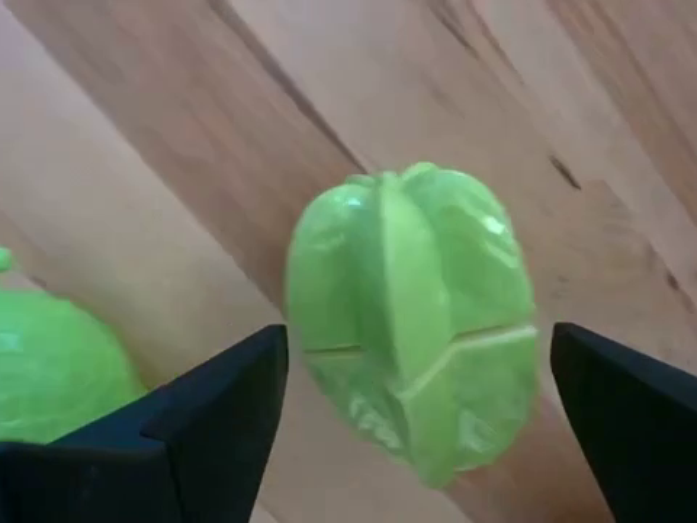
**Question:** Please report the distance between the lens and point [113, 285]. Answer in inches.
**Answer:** About 5.5 inches

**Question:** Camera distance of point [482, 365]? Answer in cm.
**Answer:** About 9.4 centimeters

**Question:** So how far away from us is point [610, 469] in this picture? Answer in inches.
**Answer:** About 3.2 inches

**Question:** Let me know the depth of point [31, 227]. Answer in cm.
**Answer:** About 14.0 centimeters

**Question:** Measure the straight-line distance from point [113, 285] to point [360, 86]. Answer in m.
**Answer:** About 0.090 meters

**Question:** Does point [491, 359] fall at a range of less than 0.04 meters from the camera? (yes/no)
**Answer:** No

